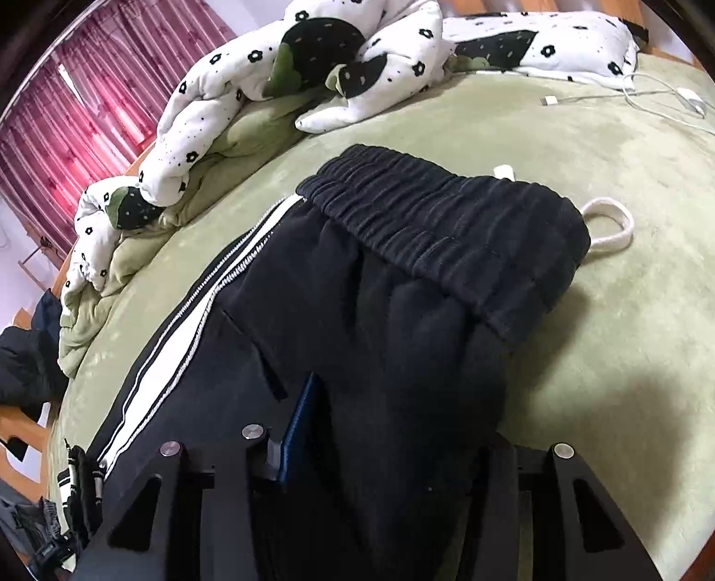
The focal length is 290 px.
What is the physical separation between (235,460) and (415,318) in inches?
2.51

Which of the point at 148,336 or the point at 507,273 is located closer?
the point at 507,273

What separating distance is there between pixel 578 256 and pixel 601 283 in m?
0.043

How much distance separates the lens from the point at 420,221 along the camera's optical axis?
95mm

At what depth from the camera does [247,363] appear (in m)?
0.130

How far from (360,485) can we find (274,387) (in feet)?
0.192

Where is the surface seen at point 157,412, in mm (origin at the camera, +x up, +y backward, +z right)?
(-87, -158, -150)

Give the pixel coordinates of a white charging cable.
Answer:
(639, 95)

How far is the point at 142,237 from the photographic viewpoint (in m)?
0.548

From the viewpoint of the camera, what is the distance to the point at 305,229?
0.121m

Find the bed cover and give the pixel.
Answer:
[639,314]

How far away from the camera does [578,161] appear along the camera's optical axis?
13.6 centimetres

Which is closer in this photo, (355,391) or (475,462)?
(475,462)

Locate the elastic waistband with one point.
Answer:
(445, 231)

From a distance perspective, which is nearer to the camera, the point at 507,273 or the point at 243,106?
the point at 507,273

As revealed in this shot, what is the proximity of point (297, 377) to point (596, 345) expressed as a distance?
118mm

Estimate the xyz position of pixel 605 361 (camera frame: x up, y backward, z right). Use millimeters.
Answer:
(-25, -73, 92)

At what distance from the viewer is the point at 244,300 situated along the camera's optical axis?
4.94 inches

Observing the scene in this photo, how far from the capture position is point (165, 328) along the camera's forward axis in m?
0.187

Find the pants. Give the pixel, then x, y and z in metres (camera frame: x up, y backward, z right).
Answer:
[385,314], at (-0.008, -0.089, 0.009)

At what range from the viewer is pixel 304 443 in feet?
0.261
